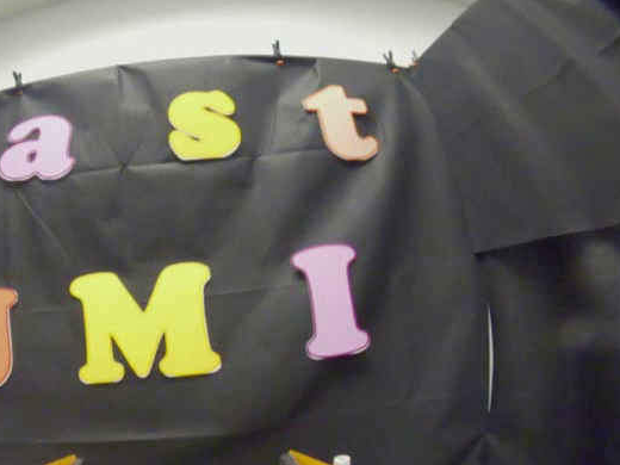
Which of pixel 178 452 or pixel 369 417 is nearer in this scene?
pixel 178 452

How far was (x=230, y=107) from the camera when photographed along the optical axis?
1.087m

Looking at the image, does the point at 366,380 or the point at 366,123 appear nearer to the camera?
the point at 366,380

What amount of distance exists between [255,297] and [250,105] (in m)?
0.655

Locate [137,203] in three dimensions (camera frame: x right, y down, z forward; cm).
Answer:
(-43.2, -9.7, 91.4)

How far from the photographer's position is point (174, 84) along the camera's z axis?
1.064m

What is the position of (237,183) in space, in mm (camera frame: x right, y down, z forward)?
(-186, -152, 1016)

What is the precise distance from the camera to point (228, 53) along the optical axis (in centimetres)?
122.3

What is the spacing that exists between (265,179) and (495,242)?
2.254ft

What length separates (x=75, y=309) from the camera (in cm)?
78.5

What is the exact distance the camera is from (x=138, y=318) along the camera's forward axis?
32.86 inches

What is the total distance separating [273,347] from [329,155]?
637 millimetres

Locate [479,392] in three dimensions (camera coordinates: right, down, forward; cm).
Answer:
(55.0, 47.7, 97.5)

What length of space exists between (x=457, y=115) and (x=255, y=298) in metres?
0.936

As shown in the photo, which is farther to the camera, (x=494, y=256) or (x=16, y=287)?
(x=494, y=256)

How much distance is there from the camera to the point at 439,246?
1.100 metres

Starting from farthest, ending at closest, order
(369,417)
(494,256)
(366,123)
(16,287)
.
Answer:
(366,123), (494,256), (369,417), (16,287)

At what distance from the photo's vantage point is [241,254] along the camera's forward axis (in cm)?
96.2

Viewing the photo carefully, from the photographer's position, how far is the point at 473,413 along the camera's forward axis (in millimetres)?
953

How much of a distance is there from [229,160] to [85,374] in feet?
2.457

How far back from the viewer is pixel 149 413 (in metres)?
0.760

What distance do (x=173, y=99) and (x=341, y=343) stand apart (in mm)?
912

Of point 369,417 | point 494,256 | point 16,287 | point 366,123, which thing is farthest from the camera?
point 366,123
